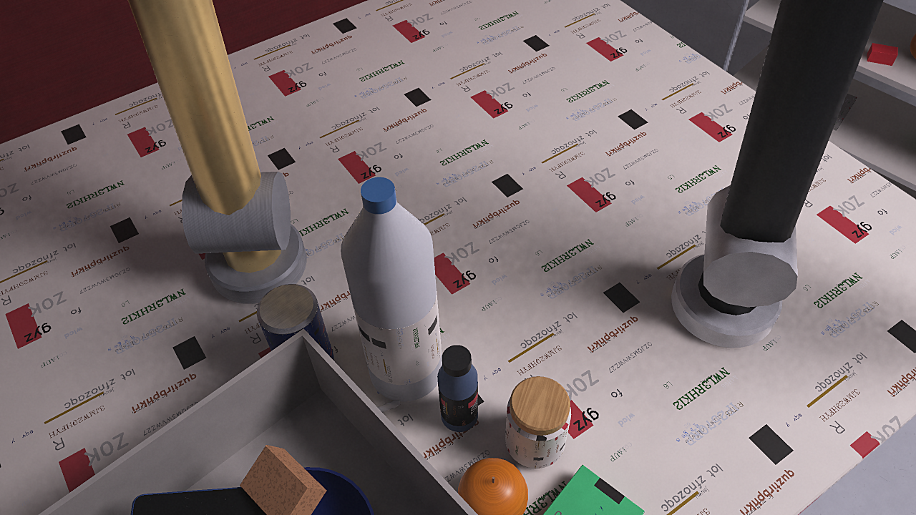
lens-to-jar seen at (x=537, y=422) distance: 74.0 cm
point (x=590, y=502) depth estimate: 75.8 cm
which farther point (x=696, y=219) or the bottle seen at (x=458, y=389): point (x=696, y=219)
